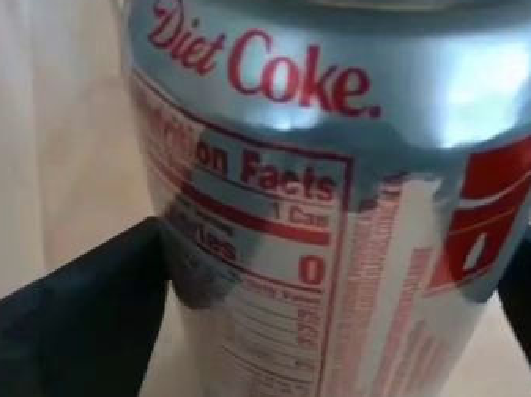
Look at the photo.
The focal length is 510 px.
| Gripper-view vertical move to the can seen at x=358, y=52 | up |
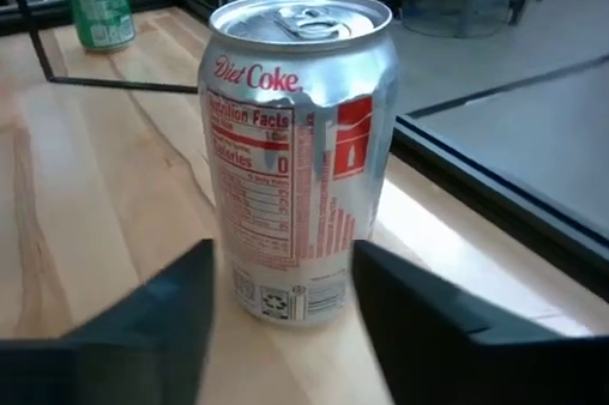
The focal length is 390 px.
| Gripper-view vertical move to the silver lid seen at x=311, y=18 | up |
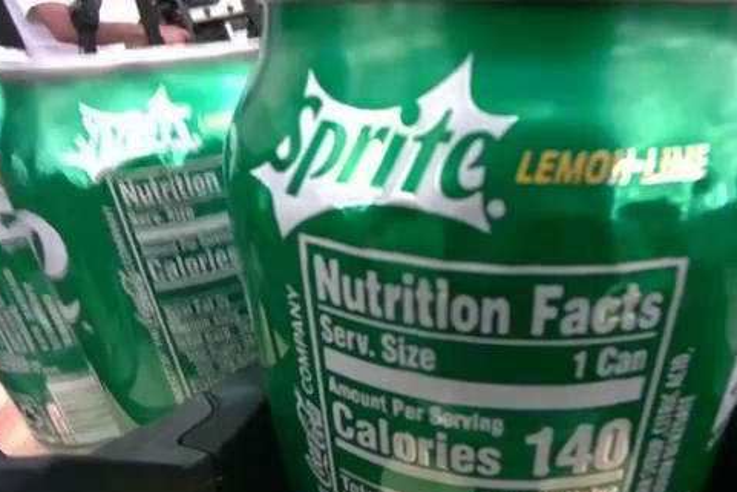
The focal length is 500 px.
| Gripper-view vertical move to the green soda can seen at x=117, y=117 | up |
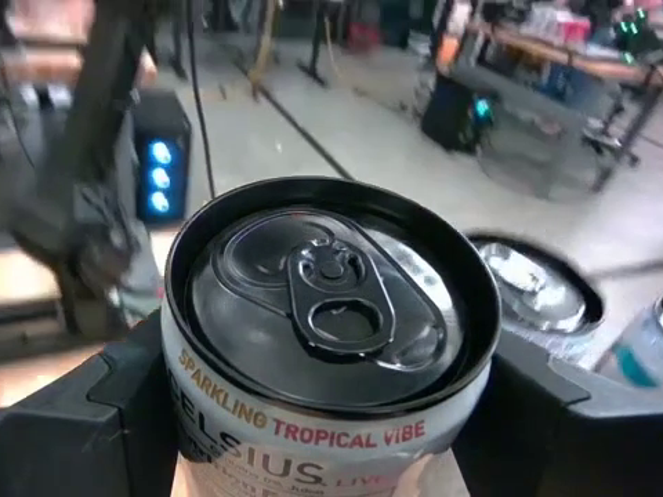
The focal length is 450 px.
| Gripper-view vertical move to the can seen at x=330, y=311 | up |
